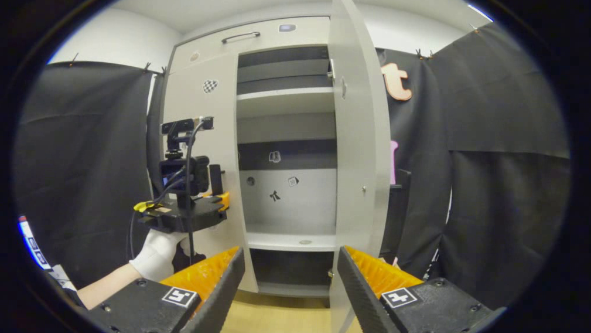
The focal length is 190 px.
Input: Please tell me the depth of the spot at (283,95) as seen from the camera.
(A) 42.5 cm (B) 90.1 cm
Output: A
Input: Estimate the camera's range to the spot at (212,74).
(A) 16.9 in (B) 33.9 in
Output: A
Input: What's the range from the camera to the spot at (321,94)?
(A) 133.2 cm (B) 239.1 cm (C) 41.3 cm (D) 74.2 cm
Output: C
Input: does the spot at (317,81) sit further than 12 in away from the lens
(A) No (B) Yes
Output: B
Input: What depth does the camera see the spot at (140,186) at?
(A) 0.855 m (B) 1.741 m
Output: A
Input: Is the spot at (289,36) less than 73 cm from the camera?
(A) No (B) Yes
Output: B
